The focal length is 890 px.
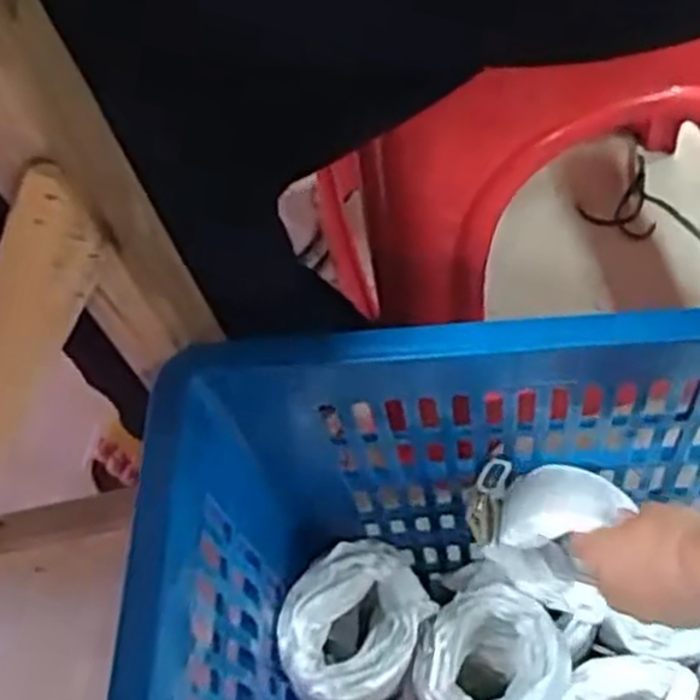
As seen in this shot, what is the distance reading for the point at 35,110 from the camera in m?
0.330

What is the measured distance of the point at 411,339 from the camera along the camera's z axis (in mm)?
443

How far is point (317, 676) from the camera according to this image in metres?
0.552

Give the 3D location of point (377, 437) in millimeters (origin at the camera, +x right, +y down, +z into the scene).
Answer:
(20, 52, 512)

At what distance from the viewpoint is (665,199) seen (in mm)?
972

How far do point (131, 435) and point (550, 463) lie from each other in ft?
1.173

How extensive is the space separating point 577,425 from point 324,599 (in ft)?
0.675

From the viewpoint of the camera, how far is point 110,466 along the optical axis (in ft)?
2.427

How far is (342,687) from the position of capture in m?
0.545

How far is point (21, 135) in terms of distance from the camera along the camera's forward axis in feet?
1.086

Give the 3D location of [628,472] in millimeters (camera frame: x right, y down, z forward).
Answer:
(184, 81, 555)

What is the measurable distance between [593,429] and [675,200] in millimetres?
565

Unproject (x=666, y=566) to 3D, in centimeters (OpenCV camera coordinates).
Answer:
(16.4, 11.2, 43.1)

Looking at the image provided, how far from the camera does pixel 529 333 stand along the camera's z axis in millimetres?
437

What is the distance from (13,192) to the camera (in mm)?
350
